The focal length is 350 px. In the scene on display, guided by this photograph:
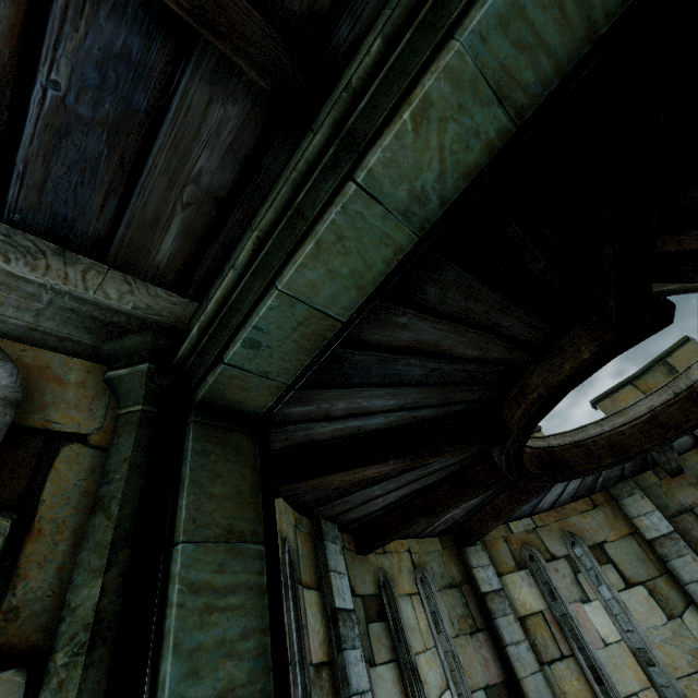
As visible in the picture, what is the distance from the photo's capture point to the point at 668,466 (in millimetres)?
5980

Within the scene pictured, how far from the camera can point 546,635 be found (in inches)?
232

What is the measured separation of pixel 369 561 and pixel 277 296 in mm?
5291

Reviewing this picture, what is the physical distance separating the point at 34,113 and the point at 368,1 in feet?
4.96

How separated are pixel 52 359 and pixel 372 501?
403 centimetres

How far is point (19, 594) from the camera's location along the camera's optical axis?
3.53ft

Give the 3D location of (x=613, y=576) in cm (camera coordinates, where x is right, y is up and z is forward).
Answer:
(484, -416, 639)

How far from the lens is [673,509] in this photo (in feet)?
21.4

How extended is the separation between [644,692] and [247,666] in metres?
7.70

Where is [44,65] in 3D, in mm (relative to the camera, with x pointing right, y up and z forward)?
(-1229, 1141, 1407)

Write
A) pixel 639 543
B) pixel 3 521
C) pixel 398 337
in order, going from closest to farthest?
pixel 3 521, pixel 398 337, pixel 639 543

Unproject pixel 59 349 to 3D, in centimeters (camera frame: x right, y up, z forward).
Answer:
(-139, 0, 168)

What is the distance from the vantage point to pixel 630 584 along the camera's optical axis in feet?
20.5

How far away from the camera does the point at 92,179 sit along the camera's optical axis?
5.59 ft

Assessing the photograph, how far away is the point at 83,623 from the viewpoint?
107cm

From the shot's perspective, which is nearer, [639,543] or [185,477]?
[185,477]

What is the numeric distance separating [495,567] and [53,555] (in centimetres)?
738

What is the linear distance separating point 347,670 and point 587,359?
386 centimetres

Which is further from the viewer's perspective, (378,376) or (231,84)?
(378,376)

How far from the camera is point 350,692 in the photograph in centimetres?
347

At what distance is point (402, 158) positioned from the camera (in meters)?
1.22

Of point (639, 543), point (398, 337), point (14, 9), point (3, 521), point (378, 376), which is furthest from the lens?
point (639, 543)

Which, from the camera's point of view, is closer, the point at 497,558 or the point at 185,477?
the point at 185,477
